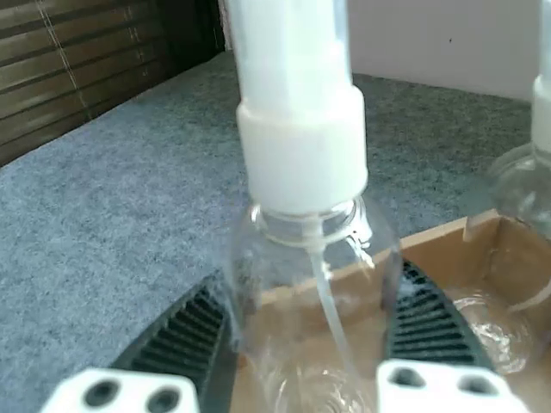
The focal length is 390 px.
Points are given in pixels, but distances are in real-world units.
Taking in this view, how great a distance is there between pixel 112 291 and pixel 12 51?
0.881 ft

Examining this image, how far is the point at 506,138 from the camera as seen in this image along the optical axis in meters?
0.284

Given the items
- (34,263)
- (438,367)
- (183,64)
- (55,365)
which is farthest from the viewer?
(183,64)

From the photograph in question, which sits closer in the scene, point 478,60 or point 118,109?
point 478,60

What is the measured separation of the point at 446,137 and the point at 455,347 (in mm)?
242

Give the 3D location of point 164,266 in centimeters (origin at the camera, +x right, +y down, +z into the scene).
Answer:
(-6.6, 3.6, 23.1)

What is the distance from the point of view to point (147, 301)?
213 mm

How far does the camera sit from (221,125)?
1.151ft

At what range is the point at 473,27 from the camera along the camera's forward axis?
30.0cm

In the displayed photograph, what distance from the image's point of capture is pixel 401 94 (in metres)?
0.352

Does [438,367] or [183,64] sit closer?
[438,367]

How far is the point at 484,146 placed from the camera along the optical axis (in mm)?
281

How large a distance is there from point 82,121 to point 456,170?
0.369 metres

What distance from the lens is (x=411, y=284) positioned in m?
0.104

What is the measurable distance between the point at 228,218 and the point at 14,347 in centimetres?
13.4

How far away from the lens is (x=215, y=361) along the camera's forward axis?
92 mm

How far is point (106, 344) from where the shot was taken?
19.6cm

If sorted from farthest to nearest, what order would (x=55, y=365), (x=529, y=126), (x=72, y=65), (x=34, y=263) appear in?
(x=72, y=65) → (x=529, y=126) → (x=34, y=263) → (x=55, y=365)

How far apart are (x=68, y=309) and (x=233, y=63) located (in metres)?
0.338

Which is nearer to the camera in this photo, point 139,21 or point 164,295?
point 164,295

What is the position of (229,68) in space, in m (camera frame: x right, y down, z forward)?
(-0.052, -0.158, 0.446)

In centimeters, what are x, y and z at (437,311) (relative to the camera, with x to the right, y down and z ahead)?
(4.0, 2.5, 9.5)

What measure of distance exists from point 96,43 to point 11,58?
0.085m
